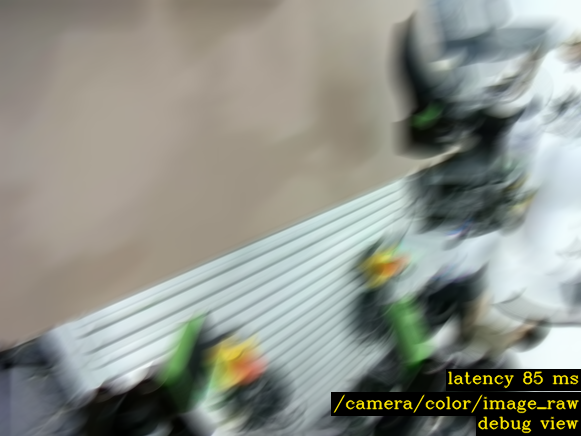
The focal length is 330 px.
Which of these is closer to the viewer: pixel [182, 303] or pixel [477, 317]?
Pixel [182, 303]
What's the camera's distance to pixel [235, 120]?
16.7 inches
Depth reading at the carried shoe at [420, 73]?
20.7 inches
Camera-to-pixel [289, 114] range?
19.2 inches
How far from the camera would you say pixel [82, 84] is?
11.0 inches
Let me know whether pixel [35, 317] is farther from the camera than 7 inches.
Yes
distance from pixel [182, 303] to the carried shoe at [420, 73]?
23.2 inches
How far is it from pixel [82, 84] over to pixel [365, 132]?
20.0 inches
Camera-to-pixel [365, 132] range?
24.7 inches
